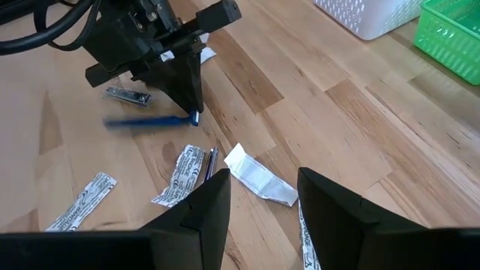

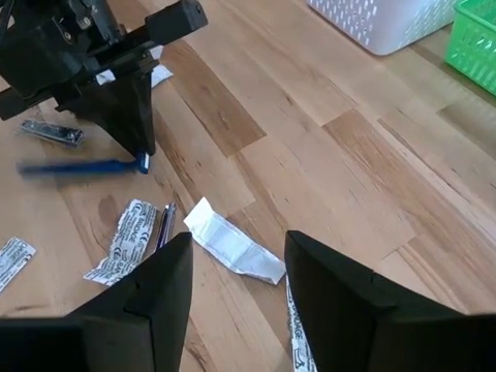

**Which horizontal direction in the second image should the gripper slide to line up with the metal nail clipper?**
left

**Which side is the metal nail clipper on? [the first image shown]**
left

